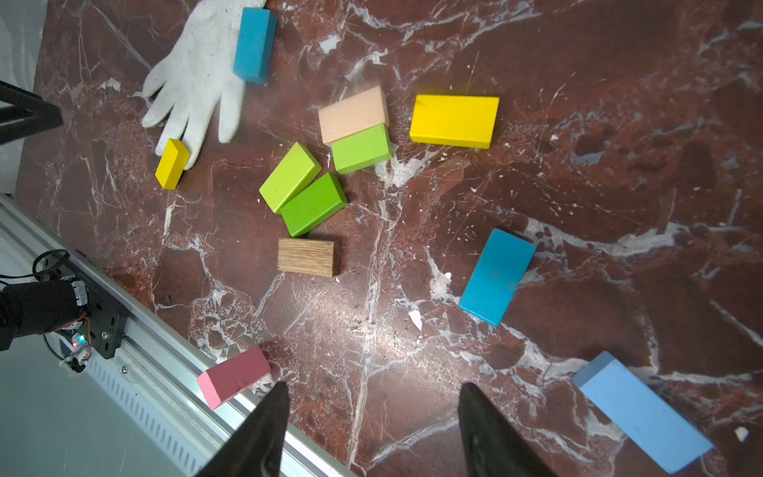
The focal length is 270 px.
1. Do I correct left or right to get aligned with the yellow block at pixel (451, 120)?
right
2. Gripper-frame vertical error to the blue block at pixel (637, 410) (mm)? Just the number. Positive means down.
+72
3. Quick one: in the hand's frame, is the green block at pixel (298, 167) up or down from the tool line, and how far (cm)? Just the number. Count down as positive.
-3.2
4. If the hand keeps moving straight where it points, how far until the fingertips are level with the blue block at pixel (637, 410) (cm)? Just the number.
4.1
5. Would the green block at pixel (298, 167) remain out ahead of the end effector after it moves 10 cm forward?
Yep.
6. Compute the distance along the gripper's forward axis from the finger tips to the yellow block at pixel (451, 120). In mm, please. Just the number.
155
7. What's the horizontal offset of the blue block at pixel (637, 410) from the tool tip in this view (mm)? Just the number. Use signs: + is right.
+160
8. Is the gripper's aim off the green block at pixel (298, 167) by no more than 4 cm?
Nope.
